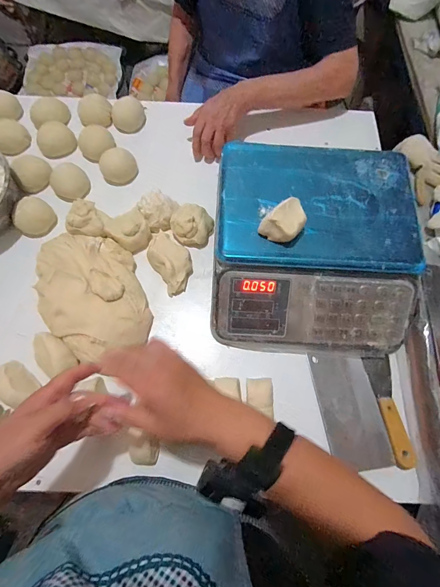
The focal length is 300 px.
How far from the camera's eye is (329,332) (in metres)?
0.504

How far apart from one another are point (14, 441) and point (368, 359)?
50.3 centimetres

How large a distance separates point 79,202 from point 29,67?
5.474 ft

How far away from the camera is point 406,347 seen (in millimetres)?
520

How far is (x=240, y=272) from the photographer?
1.579 ft

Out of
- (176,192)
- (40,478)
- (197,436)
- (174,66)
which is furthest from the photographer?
(174,66)

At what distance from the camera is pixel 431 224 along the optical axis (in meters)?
0.525

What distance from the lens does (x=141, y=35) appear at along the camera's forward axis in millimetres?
1687

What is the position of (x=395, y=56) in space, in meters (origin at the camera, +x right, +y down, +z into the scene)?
(0.789, -1.066, 1.370)

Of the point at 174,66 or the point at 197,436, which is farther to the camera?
the point at 174,66

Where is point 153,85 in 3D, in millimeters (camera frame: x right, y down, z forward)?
(-358, -1115, 1632)

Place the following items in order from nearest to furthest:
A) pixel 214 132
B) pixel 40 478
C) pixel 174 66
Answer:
pixel 40 478 < pixel 214 132 < pixel 174 66

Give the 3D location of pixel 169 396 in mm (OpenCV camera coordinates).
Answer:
(-49, 99, 290)

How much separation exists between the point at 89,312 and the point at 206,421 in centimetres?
28.1

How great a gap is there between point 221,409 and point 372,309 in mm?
324

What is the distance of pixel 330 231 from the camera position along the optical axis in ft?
1.580

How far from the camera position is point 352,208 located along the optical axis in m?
0.499

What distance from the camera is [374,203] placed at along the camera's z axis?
1.656ft

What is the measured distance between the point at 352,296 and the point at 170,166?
53.6 centimetres

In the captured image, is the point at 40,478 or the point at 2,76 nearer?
the point at 40,478

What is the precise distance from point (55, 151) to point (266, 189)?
0.492m

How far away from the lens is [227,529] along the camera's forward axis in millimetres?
257

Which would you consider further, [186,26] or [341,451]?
[186,26]
